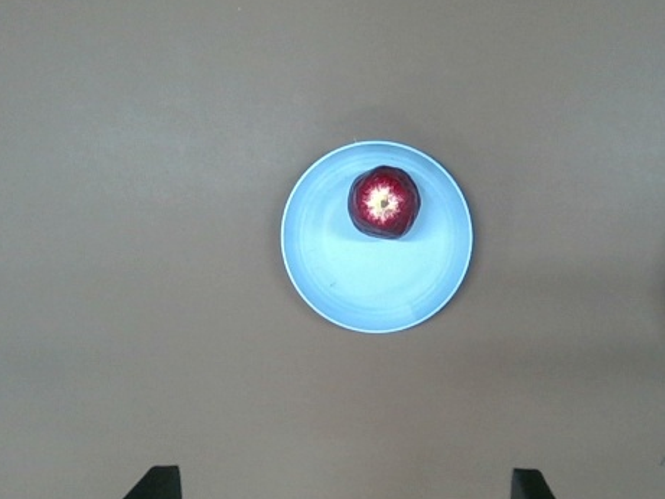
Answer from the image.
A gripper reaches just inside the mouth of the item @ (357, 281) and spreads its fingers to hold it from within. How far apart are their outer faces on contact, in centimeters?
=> 18.9 cm
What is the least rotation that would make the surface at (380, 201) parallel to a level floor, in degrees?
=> 2 degrees
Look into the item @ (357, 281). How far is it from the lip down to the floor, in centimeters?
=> 1.9 cm
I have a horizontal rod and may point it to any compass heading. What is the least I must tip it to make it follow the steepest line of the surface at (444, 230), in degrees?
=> 16 degrees
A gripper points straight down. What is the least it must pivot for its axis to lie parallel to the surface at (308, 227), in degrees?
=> 73 degrees
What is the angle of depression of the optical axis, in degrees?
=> 82 degrees
